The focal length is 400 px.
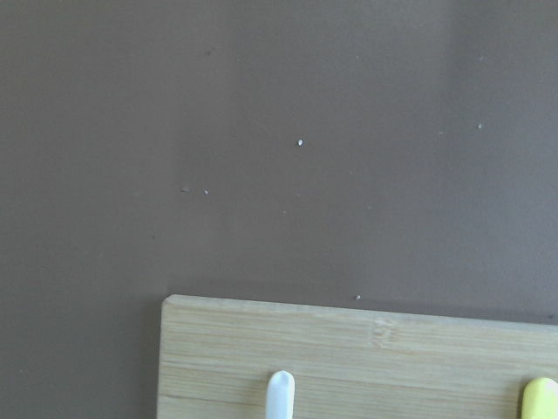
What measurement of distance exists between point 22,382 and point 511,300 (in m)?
0.350

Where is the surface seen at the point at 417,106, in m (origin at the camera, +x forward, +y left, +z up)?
(0.261, -0.089, 0.066)

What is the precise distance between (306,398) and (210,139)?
0.182 meters

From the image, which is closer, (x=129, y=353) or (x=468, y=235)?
(x=468, y=235)

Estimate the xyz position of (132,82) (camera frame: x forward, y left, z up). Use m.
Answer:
(0.280, 0.103, 0.087)

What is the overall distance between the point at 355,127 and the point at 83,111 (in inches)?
7.49

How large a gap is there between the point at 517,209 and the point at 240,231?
0.591 ft

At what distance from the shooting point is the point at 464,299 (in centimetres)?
26.2

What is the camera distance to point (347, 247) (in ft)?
0.883

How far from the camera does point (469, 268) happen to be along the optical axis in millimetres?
261

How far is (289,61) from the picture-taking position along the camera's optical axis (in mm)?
268

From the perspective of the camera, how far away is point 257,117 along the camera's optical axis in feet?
0.892

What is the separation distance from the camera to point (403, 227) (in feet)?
0.868

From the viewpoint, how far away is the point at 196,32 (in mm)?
274

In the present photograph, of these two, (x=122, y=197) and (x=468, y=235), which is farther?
(x=122, y=197)

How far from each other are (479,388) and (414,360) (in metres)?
0.042

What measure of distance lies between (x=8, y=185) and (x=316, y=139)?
226 millimetres

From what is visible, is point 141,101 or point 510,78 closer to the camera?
point 510,78

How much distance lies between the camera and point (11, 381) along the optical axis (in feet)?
0.981

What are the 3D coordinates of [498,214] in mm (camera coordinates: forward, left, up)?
(258, -140, -4)

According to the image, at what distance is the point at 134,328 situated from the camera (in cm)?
28.7
